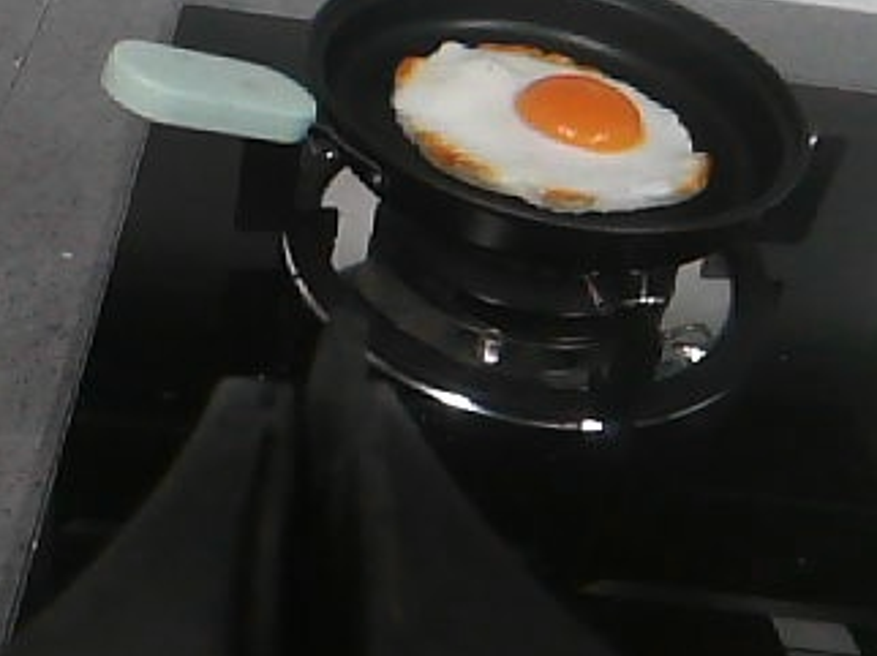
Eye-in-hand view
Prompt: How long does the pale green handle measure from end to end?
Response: ~2.4 inches

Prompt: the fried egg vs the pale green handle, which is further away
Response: the fried egg

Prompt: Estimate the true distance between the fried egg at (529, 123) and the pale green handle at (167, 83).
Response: ~5.4 inches

